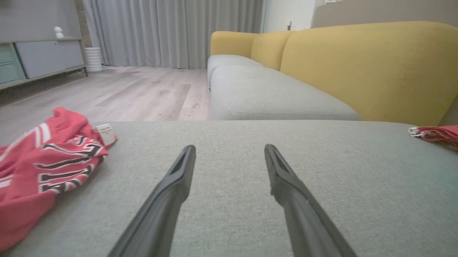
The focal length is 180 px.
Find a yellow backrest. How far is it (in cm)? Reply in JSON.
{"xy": [357, 64], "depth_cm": 73.7}
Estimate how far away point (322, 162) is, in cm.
27.1
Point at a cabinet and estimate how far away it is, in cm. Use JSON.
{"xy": [36, 57], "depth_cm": 157.9}
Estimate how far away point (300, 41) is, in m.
1.24
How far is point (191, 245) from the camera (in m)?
0.16
